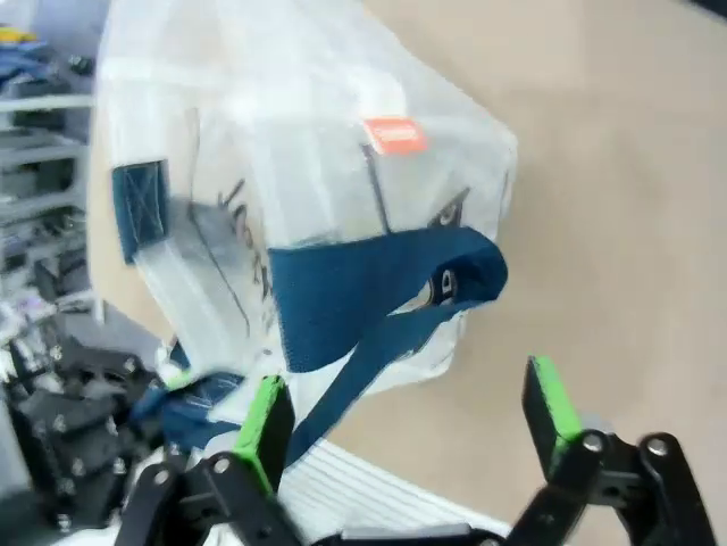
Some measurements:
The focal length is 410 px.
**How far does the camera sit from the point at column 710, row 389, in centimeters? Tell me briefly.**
Close to 30.4 centimeters.

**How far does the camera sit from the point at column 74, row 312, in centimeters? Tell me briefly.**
Close to 247.4 centimeters.

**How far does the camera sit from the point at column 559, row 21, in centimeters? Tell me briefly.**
Close to 29.1 centimeters.

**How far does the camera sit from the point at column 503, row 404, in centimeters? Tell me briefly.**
Close to 40.8 centimeters.

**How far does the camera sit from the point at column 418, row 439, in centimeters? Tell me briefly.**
Close to 46.3 centimeters.

